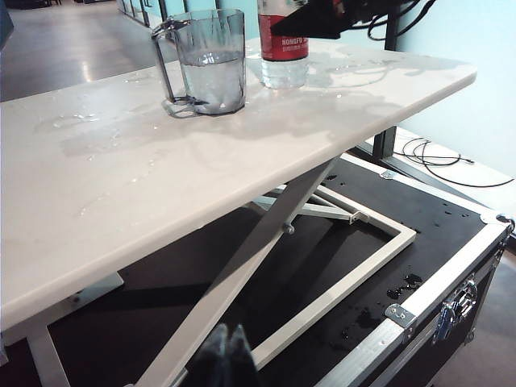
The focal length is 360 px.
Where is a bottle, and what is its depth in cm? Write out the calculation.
Position in the image: (284, 52)
Edges: (261, 44), (307, 42)
Size in the image = sqrt((307 - 261)**2 + (44 - 42)**2) = 46 px
Real size ~ 6.0 cm
Distance from the camera = focal length * real size / size in the image = 360 * 6.0 / 46 = 47.0 cm
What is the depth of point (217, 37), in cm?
38.4
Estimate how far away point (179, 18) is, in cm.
38.4
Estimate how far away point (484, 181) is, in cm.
157.1
